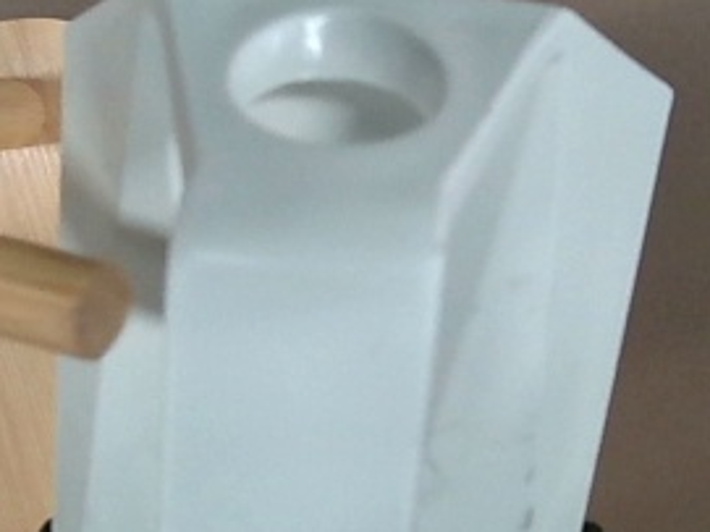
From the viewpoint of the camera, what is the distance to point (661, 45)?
379mm

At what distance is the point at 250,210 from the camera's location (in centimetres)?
9.0

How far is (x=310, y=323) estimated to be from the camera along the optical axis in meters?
0.090

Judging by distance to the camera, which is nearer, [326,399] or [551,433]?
[326,399]

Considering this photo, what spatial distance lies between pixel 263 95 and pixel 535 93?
0.094ft

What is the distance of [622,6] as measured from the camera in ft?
1.232

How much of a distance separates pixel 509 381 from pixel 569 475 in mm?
21

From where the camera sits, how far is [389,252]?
8.9cm

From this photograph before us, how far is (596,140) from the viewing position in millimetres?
116

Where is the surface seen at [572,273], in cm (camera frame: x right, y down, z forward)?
(2.5, 0.1, 11.6)

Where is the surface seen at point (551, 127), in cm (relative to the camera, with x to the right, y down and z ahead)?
(2.1, -1.5, 10.7)

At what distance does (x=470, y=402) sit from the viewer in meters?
0.110

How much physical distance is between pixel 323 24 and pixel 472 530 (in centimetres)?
5.9

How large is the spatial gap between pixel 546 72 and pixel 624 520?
0.338 meters

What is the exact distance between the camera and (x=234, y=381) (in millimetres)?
92

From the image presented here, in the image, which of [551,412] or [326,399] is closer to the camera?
[326,399]

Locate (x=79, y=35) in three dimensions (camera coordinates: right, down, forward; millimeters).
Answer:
(-33, -28, 122)

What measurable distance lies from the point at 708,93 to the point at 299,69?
310mm

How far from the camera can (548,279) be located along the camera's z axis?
0.111 metres
